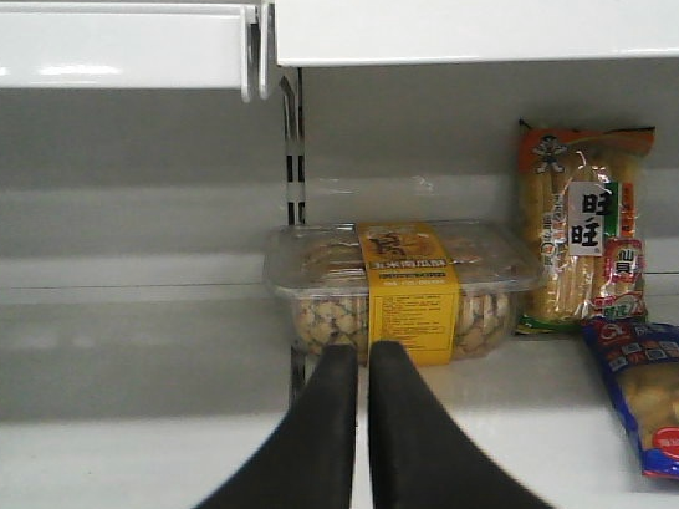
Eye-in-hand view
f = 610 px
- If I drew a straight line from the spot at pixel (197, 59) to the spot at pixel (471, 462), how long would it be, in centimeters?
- ~20.1 centimeters
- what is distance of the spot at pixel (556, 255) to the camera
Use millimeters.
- It's about 570 millimeters away.
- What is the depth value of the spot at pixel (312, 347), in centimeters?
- The depth is 52.7 centimeters.
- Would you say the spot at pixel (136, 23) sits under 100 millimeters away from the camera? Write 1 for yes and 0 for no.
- 0
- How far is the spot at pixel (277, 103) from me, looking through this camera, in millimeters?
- About 584 millimeters.
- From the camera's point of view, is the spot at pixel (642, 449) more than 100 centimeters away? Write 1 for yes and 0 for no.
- 0
